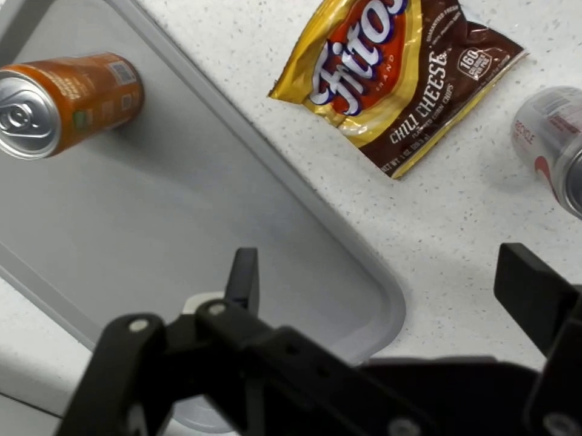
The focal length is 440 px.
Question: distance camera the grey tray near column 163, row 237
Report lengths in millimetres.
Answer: 398 millimetres

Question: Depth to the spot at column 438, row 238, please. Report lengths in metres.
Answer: 0.354 metres

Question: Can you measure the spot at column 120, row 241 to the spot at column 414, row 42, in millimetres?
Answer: 298 millimetres

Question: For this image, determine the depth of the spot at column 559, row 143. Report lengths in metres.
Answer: 0.235 metres

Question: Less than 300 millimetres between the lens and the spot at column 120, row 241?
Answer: No

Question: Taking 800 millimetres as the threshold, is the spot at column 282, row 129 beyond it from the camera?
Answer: No

